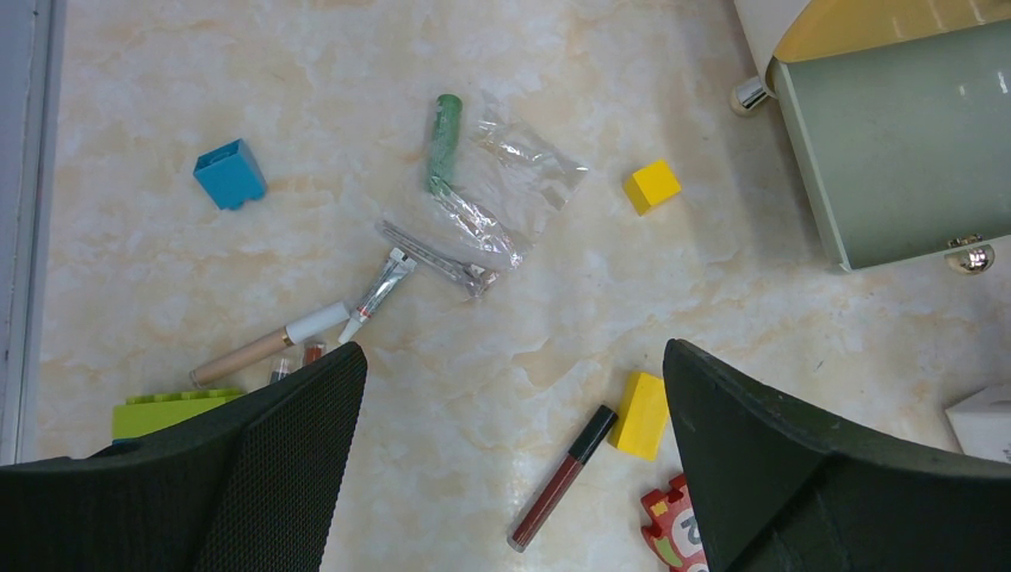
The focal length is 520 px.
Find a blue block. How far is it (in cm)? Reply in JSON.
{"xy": [225, 172], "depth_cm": 32.5}
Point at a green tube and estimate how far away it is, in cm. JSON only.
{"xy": [447, 104], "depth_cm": 35.1}
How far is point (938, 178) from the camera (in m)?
0.38
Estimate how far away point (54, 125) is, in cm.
35.3
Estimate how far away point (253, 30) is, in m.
0.37
